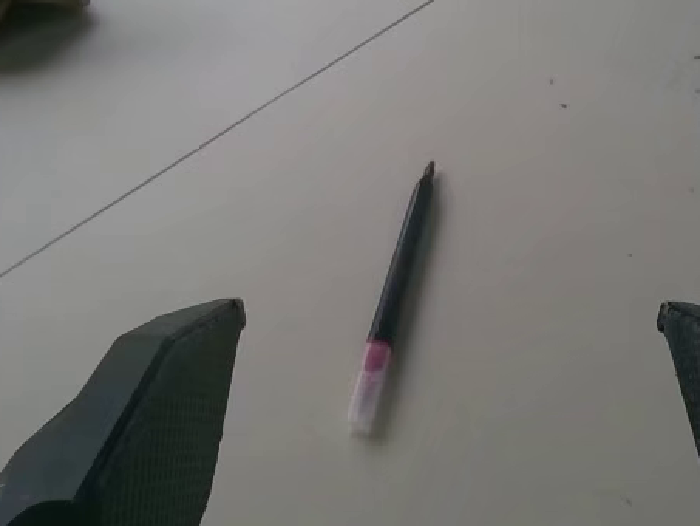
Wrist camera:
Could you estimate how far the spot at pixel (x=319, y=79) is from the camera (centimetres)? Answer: 34
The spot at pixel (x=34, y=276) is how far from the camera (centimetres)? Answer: 27
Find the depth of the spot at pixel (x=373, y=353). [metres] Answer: 0.23
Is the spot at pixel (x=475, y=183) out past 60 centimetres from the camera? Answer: no
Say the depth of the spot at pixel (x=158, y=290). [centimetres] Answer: 26
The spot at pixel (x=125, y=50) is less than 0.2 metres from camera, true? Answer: no
